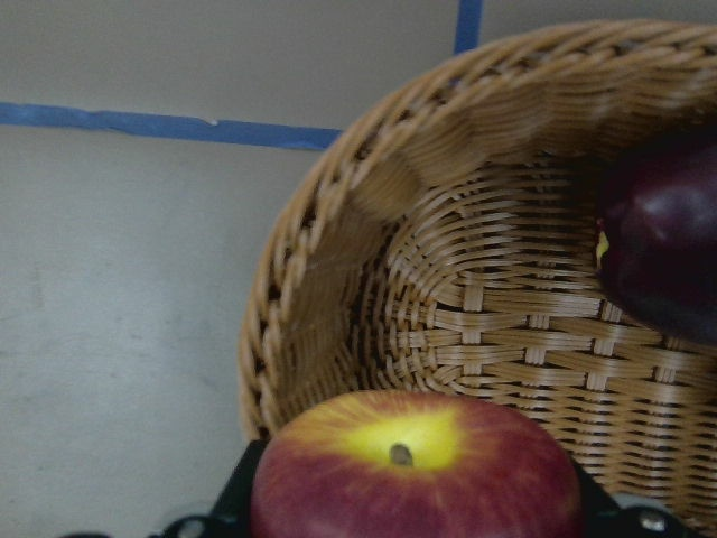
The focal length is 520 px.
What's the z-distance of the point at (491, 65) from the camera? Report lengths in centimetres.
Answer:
The camera sees the point at (491, 65) at a depth of 16.4 cm.
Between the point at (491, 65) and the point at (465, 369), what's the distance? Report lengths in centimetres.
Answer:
The segment joining the point at (491, 65) and the point at (465, 369) has a length of 13.7 cm.
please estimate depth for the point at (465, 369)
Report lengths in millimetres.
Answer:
The depth of the point at (465, 369) is 244 mm.
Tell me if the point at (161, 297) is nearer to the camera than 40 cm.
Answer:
Yes.
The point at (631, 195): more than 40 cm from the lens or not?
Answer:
No.
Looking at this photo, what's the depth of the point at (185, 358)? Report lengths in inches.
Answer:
From the viewpoint of this photo, the point at (185, 358) is 10.1 in away.
